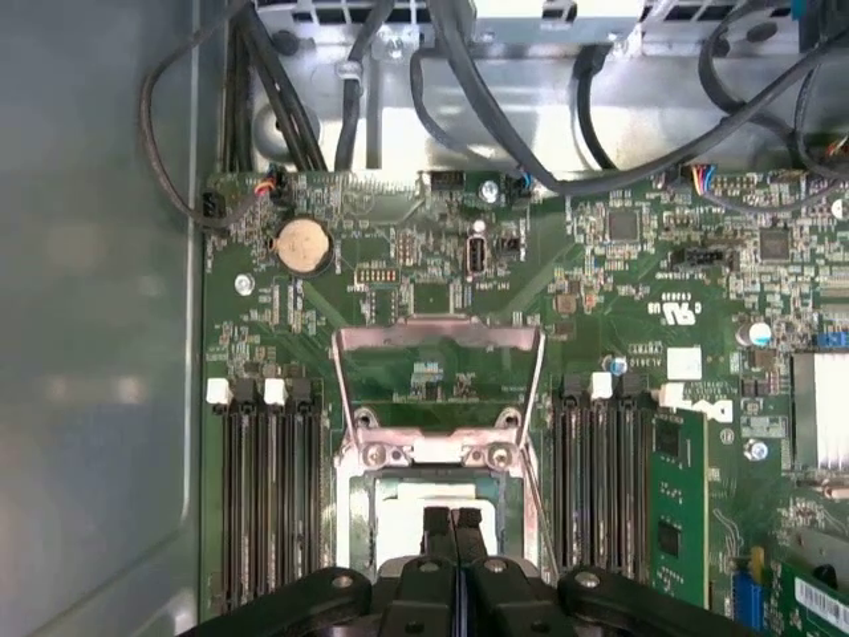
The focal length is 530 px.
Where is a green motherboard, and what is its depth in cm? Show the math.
Pixel: (605, 372)
Opposite edges: (207, 401), (839, 404)
Span in the image = sqrt((839 - 207)^2 + (404 - 401)^2) = 632 px
Actual span ≈ 22.4 cm
Distance = focal length * actual span / span in the image = 530 * 22.4 / 632 = 18.8 cm
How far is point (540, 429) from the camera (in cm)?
19.8
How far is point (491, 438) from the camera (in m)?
0.194
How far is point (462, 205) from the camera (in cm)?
20.4
